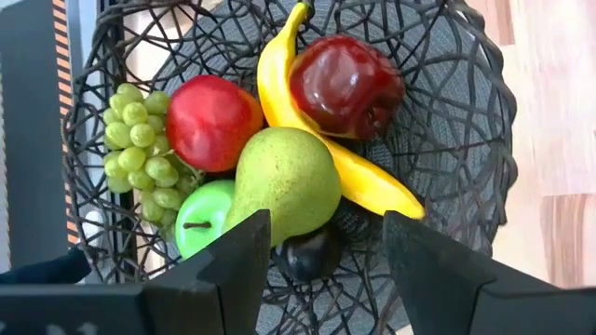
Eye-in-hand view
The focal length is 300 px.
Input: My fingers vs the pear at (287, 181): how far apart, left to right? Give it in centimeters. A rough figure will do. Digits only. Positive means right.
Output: -2
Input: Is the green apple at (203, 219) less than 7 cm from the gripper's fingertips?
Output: no
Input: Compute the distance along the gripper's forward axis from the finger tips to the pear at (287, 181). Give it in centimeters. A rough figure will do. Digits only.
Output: 7
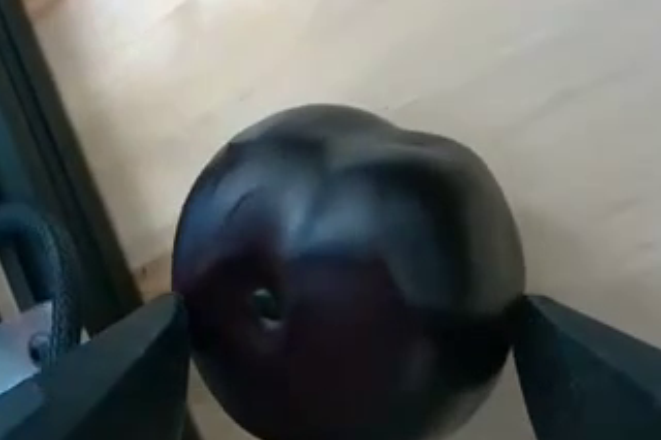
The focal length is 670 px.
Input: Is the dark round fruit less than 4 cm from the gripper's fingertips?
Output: yes
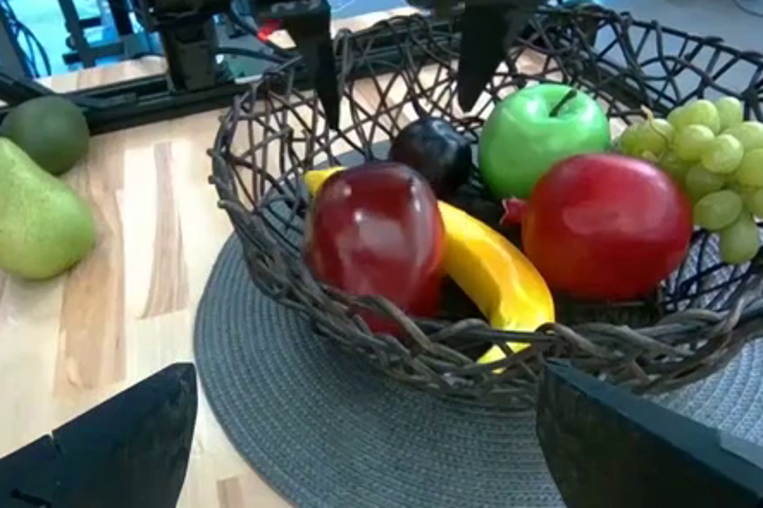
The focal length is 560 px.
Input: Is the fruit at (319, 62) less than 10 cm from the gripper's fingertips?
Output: no
